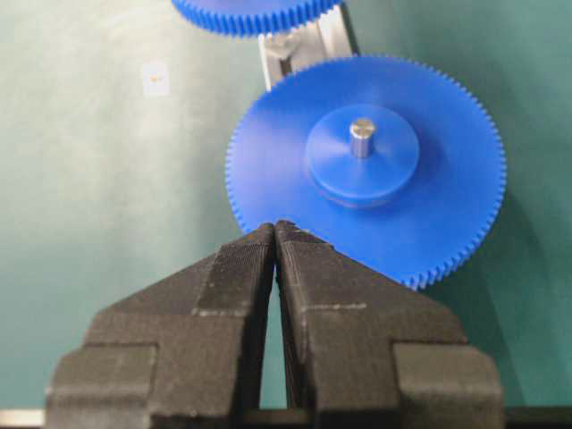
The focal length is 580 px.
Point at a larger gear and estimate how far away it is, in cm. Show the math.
Location: (412, 210)
Edge pixels: (243, 118), (500, 204)
Apparent size = sqrt((500 - 243)^2 + (204 - 118)^2) = 271 px
Actual size ≈ 14.8 cm
Depth = focal length * actual size / apparent size = 580 * 14.8 / 271 = 31.7 cm
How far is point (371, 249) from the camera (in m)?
0.293
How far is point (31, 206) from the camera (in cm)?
39.0
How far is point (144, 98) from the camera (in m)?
0.422
